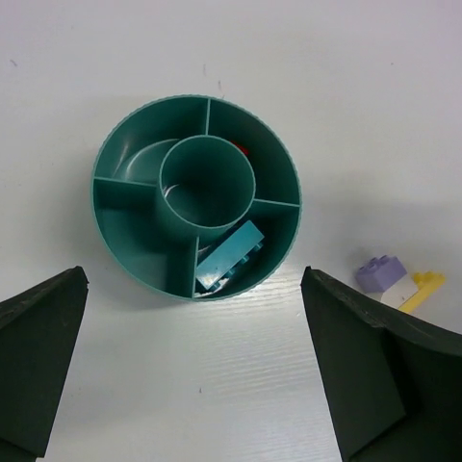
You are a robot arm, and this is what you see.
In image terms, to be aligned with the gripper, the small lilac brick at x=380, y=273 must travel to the left.
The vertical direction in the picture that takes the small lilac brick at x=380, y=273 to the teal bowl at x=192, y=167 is up.
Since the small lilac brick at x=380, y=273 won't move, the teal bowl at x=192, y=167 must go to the right in the image to meet it.
